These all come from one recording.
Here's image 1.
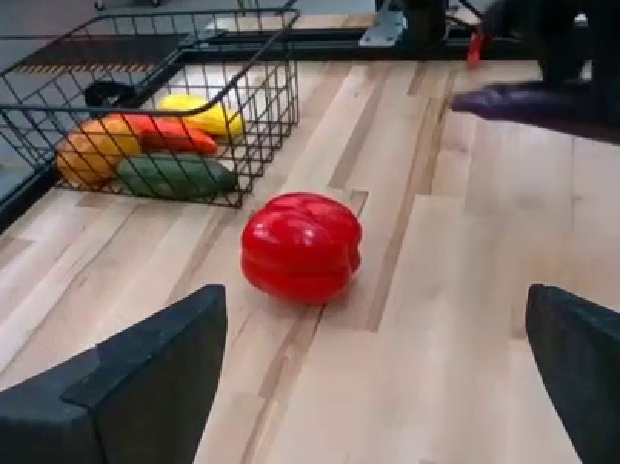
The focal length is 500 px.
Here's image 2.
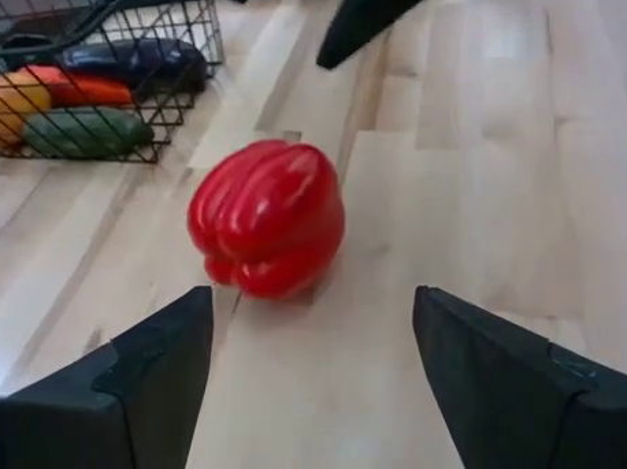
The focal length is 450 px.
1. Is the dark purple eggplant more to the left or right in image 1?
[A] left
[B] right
B
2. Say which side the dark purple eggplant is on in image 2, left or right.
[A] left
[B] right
A
